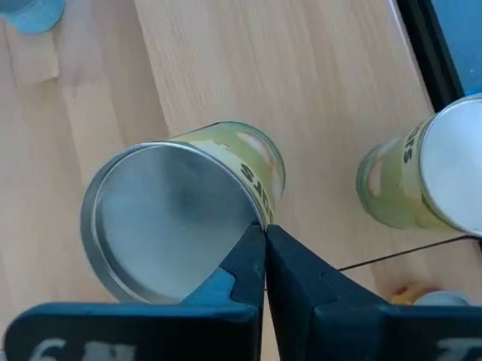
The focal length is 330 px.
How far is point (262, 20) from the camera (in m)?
0.264
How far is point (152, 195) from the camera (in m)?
0.122
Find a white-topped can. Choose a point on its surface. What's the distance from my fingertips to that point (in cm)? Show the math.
Where the fingertips would meet: pixel (261, 240), depth ≈ 11.0 cm
White-topped can: pixel (455, 176), depth ≈ 14.9 cm
Forward = object depth - fingertip depth = 14.9 - 11.0 = 3.9 cm
Right of the fingertips ≈ 9.3 cm
Down from the fingertips ≈ -2.2 cm
Distance = √(forward² + right² + down²) = √(3.9² + 9.3² + (-2.2)²) = 10.3 cm
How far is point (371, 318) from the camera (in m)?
0.039
